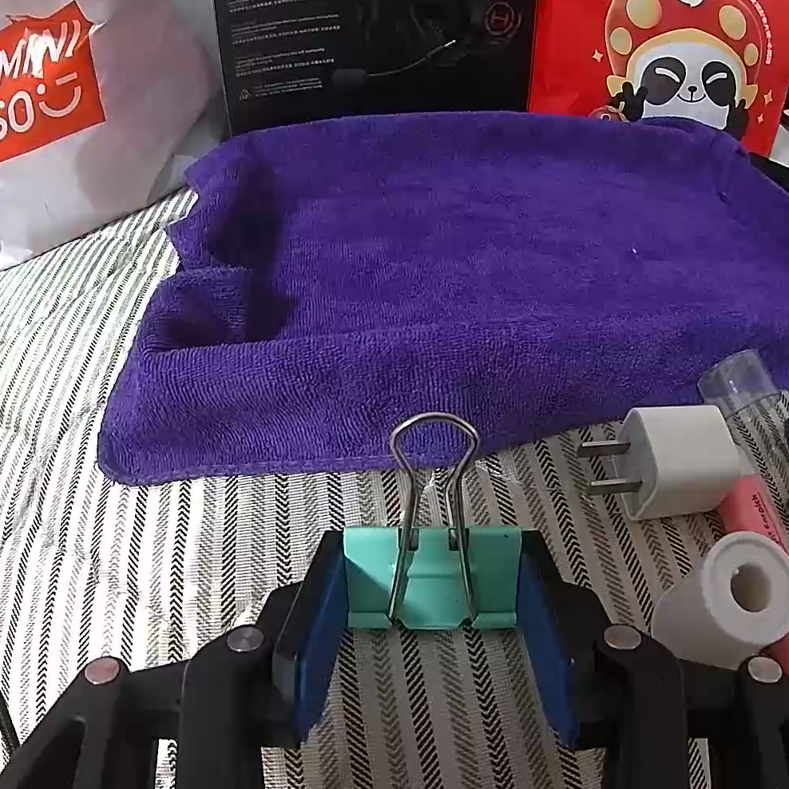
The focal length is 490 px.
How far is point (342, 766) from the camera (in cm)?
9.1
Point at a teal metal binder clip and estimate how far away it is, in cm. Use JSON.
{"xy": [423, 578], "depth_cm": 11.0}
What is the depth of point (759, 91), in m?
0.263
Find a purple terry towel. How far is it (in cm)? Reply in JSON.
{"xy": [512, 271], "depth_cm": 19.9}
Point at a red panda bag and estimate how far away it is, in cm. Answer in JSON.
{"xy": [716, 45], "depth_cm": 23.3}
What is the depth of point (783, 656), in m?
0.096
